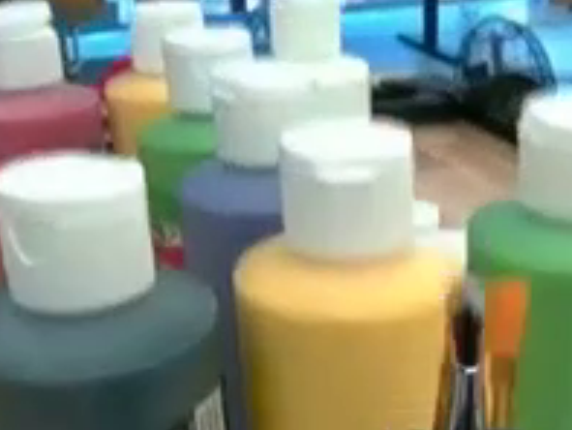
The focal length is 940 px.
At what distance from the camera does point (280, 280) appear? 0.191m
Camera-to-point (265, 140) range? 0.244m
What depth would a depth sensor at the camera report for point (47, 56)? 0.342m
